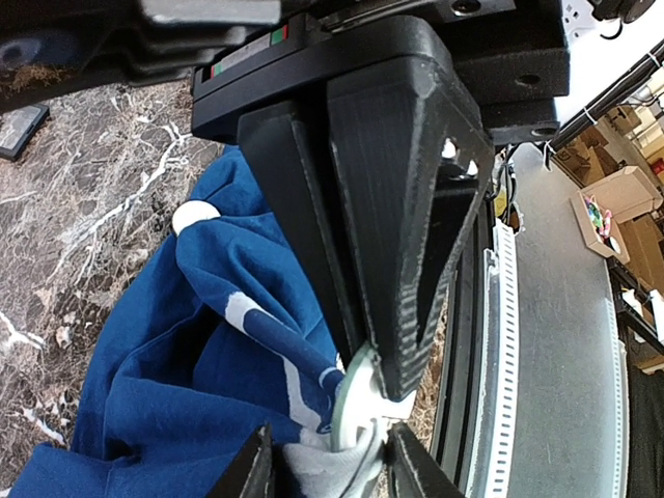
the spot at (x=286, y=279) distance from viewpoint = 0.251 m
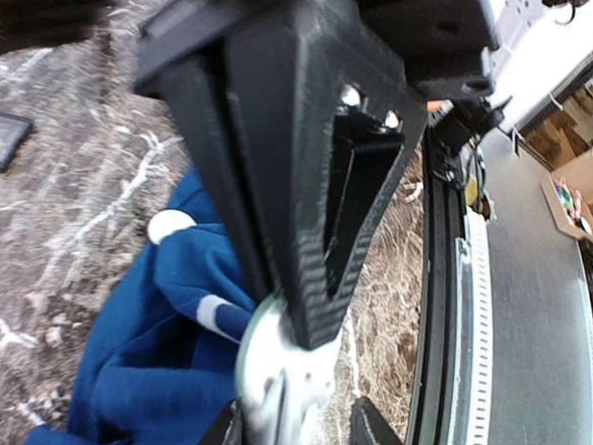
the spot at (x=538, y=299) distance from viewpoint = 0.455 m
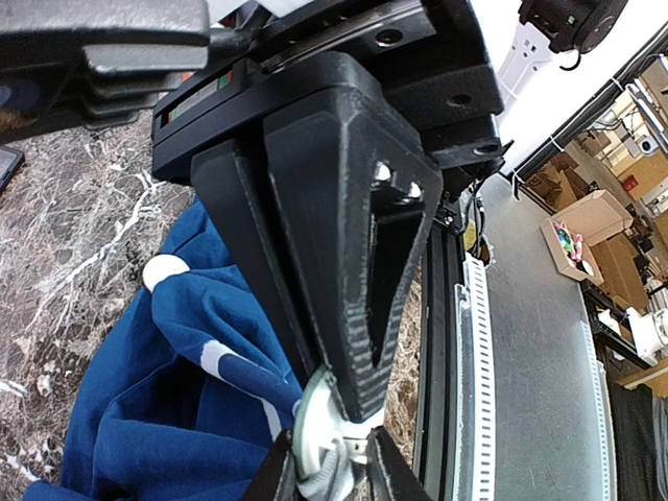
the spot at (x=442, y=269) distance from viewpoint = 0.470 m
